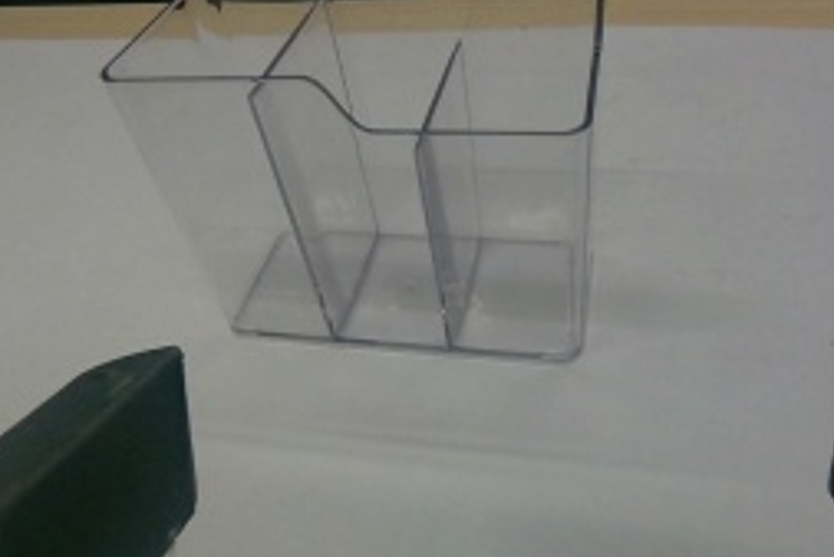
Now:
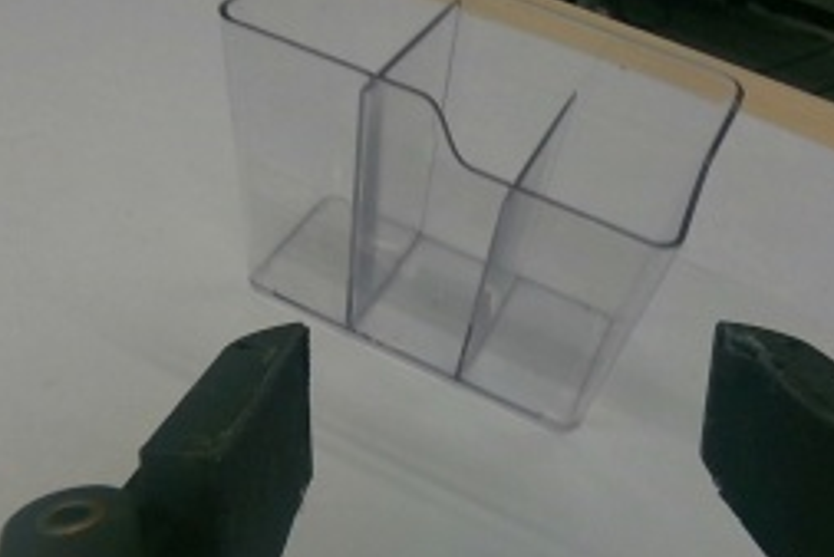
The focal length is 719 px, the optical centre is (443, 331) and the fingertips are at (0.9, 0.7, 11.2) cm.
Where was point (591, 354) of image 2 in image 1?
[570, 282]
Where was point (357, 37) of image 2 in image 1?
[237, 56]
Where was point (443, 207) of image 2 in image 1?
[394, 204]
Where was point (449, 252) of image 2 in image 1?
[412, 240]
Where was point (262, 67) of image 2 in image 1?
[158, 113]
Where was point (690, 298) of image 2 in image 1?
[659, 202]
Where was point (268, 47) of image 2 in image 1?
[154, 91]
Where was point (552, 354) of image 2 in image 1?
[535, 296]
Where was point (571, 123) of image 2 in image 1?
[467, 63]
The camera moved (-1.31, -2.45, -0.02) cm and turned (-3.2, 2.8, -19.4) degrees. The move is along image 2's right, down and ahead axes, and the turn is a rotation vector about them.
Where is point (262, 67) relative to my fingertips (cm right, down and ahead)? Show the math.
Match in image 1: (158, 113)
Lens distortion: small
Corrected for the turn = (158, 113) rotated by (3.2, -2.8, 19.4) degrees = (210, -28)
Disparity in y = -28 - 67 = -95 px
Pixels from centre = -28 - 331 = -359 px
Depth = (focal length × move down - pixels from centre × move ahead) / disparity = (719 × (-2.45) - (-359) × (-0.02)) / (-95) = (-1761.55 - 7.18) / (-95) = -1768.73 / (-95) = 18.6 cm
Right of the camera = (x - centre x) × depth / focal length = (262 - 443) × 18.6 / 719 = -4.7 cm
Down from the camera = (y - centre y) × depth / focal length = (67 - 331) × 18.6 / 719 = -6.8 cm
From the fingertips = (right, down, depth) - fingertips = (-4.7, -6.8, 18.6) - (0.9, 0.7, 11.2) = (-5.6, -7.5, 7.4) cm
Between the fingers? no
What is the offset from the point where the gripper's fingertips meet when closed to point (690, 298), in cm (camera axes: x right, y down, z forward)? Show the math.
Match in image 1: (659, 202)
Lens distortion: small
Corrected for the turn = (659, 202) rotated by (3.2, -2.8, 19.4) degrees = (660, 236)
Disparity in y = 236 - 298 = -62 px
Pixels from centre = 236 - 331 = -95 px
Depth = (focal length × move down - pixels from centre × move ahead) / disparity = (719 × (-2.45) - (-95) × (-0.02)) / (-62) = (-1761.55 - 1.9) / (-62) = -1763.45 / (-62) = 28.4 cm
Right of the camera = (x - centre x) × depth / focal length = (690 - 443) × 28.4 / 719 = 9.8 cm
Down from the camera = (y - centre y) × depth / focal length = (298 - 331) × 28.4 / 719 = -1.3 cm
From the fingertips = (right, down, depth) - fingertips = (9.8, -1.3, 28.4) - (0.9, 0.7, 11.2) = (8.9, -2.0, 17.2) cm
Between the fingers? no
